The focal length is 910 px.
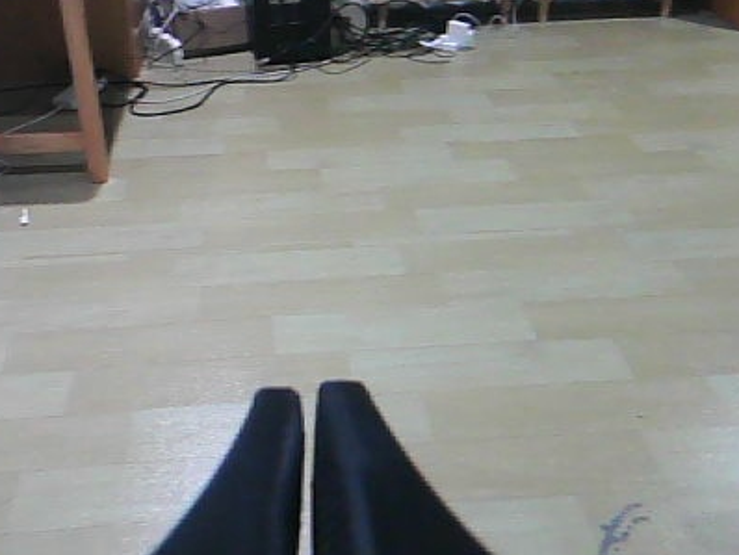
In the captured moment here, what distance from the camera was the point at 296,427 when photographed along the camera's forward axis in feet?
0.344

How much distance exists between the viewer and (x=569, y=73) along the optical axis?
9.613ft

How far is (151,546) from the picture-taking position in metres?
1.286

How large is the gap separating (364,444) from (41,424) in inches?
59.38

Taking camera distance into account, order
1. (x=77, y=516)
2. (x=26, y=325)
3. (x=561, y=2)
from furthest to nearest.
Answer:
(x=561, y=2) > (x=26, y=325) > (x=77, y=516)

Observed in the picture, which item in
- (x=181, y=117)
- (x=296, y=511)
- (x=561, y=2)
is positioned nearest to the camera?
(x=296, y=511)

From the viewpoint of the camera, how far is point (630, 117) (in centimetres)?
260.2

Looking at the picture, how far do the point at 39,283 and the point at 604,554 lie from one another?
1.189 metres

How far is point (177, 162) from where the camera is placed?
92.95 inches

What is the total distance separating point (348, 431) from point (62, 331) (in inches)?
67.23

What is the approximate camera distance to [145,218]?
2.093 metres

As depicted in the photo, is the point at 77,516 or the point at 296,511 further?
the point at 77,516

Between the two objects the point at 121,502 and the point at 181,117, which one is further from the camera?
the point at 181,117

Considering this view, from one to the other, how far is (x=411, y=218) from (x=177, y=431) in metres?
0.834

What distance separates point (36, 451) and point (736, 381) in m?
1.156

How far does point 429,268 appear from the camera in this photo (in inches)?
75.32

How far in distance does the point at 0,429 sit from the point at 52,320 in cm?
30.8

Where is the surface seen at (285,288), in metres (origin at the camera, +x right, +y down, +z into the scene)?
(-0.170, 0.023, 1.845)

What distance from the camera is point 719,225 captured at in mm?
2072

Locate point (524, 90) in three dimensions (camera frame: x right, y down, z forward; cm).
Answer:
(47.2, -57.2, 280.0)

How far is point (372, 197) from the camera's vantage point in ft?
7.191

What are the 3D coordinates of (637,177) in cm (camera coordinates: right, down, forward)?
(65.3, -24.6, 228.0)

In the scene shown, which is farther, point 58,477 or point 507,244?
point 507,244
